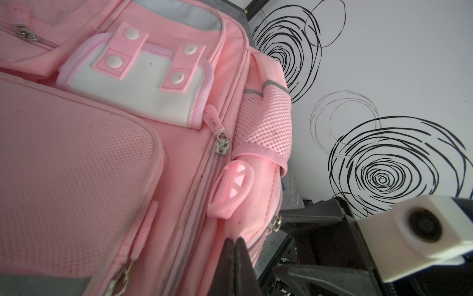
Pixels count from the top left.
how long the pink buckle near <234, 183> is?
It's 0.036m long.
Looking at the picture, what's the actual width of the pink buckle near <234, 183>?
About 0.020m across.
